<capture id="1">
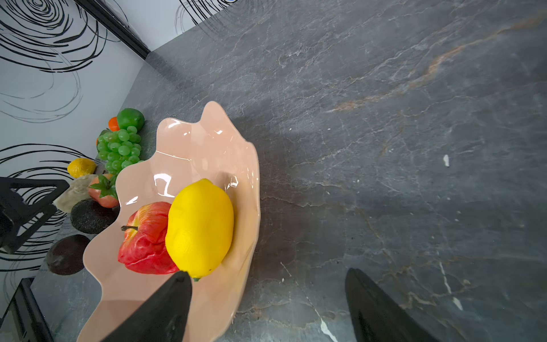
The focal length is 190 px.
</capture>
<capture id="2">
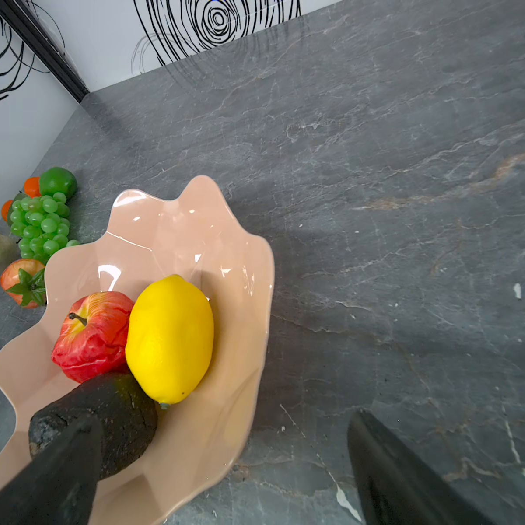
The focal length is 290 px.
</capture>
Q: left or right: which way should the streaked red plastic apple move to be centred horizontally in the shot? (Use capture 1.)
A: right
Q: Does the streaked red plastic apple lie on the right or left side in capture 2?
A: left
